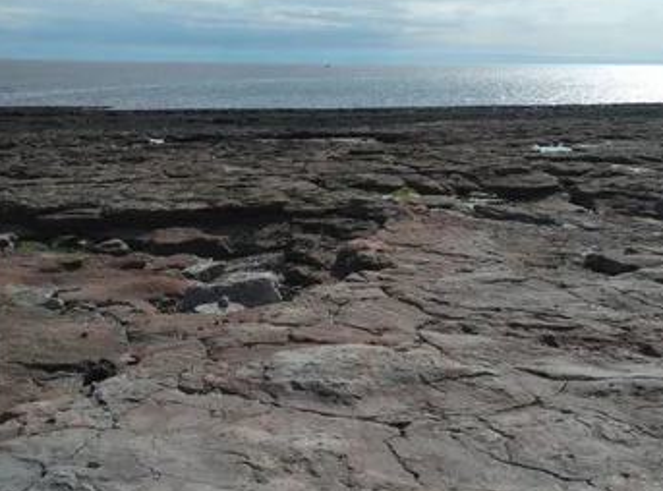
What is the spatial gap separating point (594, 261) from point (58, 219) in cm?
556

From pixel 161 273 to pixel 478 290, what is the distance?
2864 millimetres

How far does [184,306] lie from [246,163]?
9.39 metres

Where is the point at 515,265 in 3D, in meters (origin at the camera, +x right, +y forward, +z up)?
(1.49, 7.52, -0.16)

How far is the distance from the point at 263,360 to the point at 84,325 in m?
1.58

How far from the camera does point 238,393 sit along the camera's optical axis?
14.5 feet

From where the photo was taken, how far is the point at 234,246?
9.17m

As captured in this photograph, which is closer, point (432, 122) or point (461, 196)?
point (461, 196)

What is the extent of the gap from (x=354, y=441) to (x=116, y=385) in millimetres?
1291

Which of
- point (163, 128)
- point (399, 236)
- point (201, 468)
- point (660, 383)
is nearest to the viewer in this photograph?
point (201, 468)

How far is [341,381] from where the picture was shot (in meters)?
4.58

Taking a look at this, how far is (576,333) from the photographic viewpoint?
5649 mm

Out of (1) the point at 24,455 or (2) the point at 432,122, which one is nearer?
(1) the point at 24,455

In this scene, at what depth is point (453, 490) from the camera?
3.52 meters

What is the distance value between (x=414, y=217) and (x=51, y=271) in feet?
12.5

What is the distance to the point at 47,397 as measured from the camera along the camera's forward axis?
4.57m

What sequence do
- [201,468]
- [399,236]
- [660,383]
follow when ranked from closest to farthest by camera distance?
[201,468] < [660,383] < [399,236]

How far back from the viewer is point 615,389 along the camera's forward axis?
182 inches

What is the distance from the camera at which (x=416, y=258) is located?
7.62m

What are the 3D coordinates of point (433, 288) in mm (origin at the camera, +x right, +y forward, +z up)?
(727, 6582, -307)

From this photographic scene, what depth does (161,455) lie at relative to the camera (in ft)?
12.0

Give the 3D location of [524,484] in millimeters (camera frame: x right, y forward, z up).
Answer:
(732, 3587, -908)

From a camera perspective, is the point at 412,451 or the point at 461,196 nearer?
the point at 412,451
